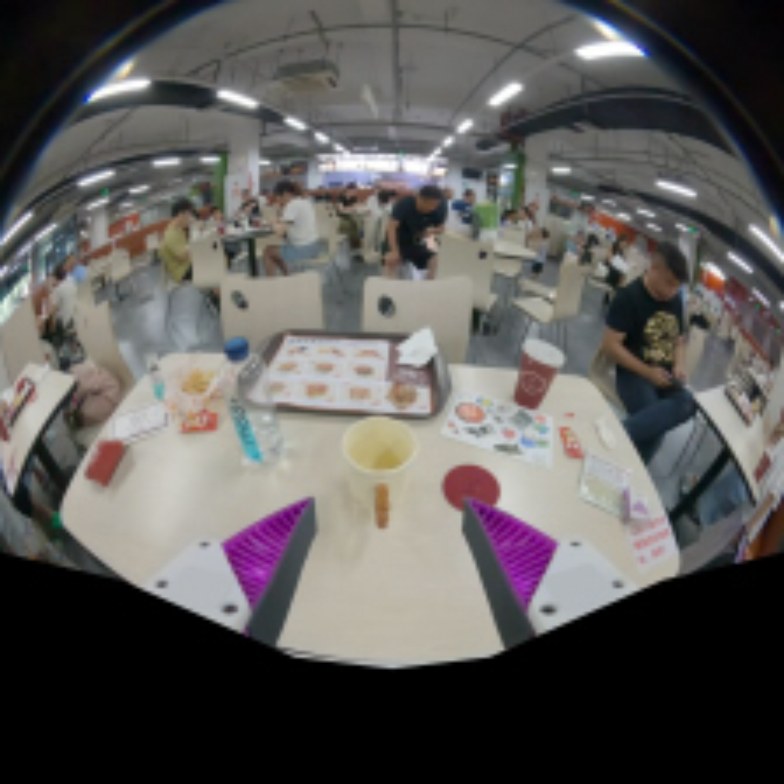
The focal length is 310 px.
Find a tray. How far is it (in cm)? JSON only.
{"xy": [435, 372], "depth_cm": 62.5}
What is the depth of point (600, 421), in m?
0.557
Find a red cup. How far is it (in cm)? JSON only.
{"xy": [540, 362], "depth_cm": 51.8}
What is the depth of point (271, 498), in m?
0.394
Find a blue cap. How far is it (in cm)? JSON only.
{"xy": [239, 348], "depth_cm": 32.3}
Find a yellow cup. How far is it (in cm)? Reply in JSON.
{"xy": [379, 453], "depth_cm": 42.5}
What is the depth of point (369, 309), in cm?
83.4
